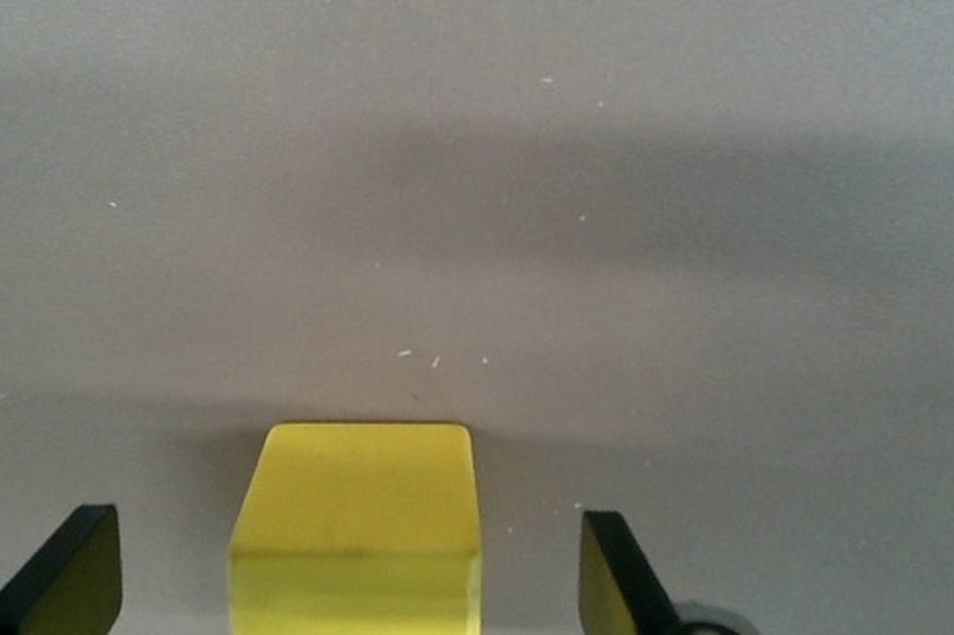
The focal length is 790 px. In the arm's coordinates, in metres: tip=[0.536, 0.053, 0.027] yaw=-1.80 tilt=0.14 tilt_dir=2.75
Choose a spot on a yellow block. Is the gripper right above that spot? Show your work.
Yellow block: pixel (356, 536)
Spot straight below the gripper: (357, 530)
Offset right in the picture ~ 0.001 m
Offset up in the picture ~ 0.005 m
Picture right, in the arm's axes = (cos(yaw), sin(yaw)) = (cos(-1.80), sin(-1.80)) = (-0.227, -0.974)
Picture up, in the arm's axes = (-sin(yaw), cos(yaw)) = (0.974, -0.227)
Move = offset right * picture right + offset up * picture up = 0.001 * (-0.227, -0.974) + 0.005 * (0.974, -0.227) = (0.005, -0.002) m
Target = tip + move = (0.536, 0.053) + (0.005, -0.002) = (0.541, 0.051) m
Length of the move = sqrt(0.005**2 + (-0.002)**2) = 0.005 m
Lined up (within 0.02 m)? 0.005 < 0.02, so yes
